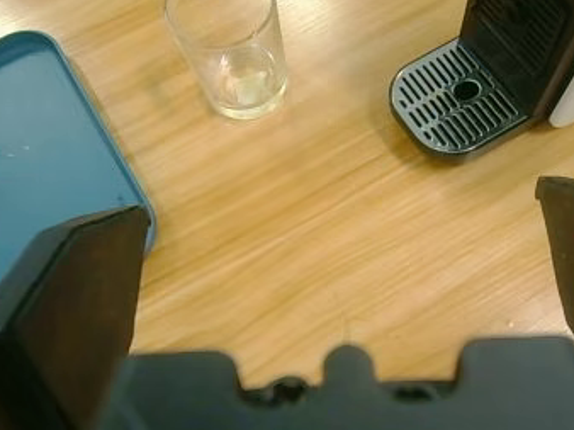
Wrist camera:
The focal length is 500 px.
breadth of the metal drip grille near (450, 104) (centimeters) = 7.0
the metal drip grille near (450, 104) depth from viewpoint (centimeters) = 35.6
